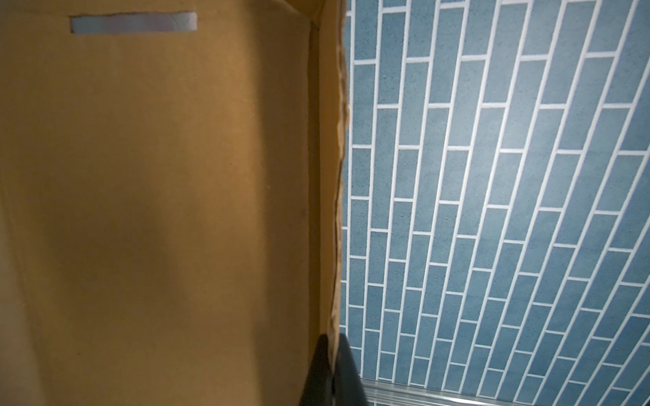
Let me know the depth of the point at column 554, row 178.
around 39.0 centimetres
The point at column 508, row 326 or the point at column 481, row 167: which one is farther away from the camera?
the point at column 508, row 326
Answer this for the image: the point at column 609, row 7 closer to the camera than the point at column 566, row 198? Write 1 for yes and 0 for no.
1
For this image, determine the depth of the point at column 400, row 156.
around 42.9 centimetres
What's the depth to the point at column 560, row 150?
around 37.6 centimetres
